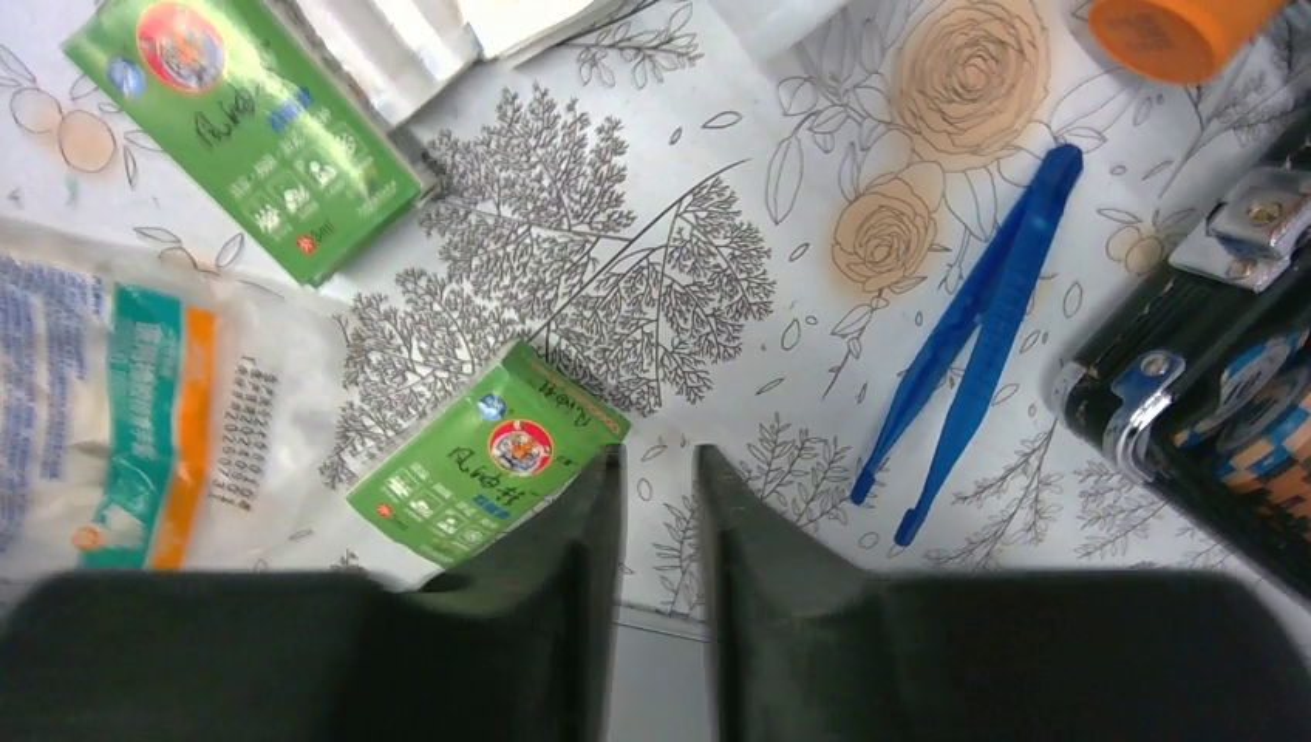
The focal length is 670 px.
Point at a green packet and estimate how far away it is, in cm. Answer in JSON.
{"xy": [521, 432], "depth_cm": 15.6}
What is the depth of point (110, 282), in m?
0.15
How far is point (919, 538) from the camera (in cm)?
20.9
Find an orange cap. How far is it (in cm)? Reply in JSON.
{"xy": [1172, 39], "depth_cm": 13.1}
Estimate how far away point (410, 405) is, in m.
0.17
